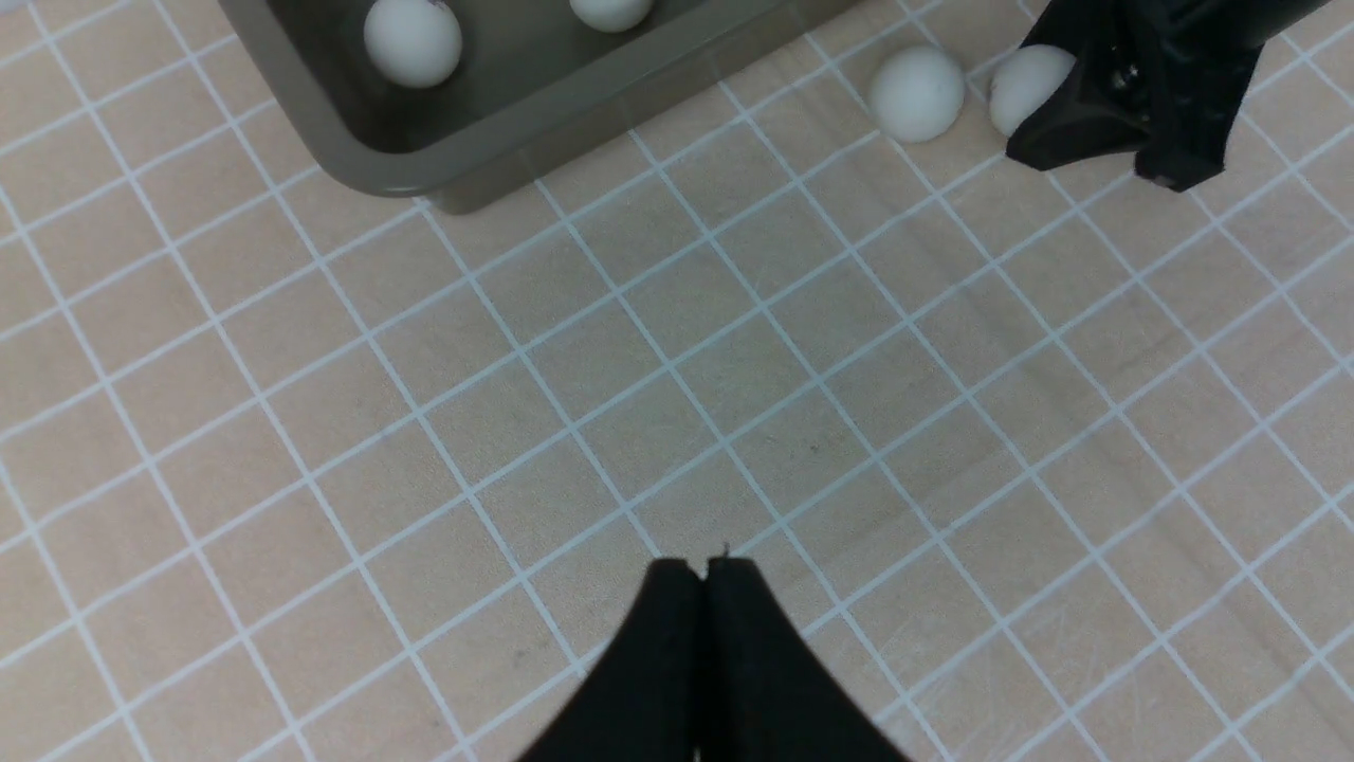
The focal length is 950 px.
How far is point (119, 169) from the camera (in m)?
0.41
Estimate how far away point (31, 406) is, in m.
0.38
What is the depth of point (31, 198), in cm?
40.3
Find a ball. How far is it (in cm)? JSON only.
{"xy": [914, 98], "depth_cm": 39.8}
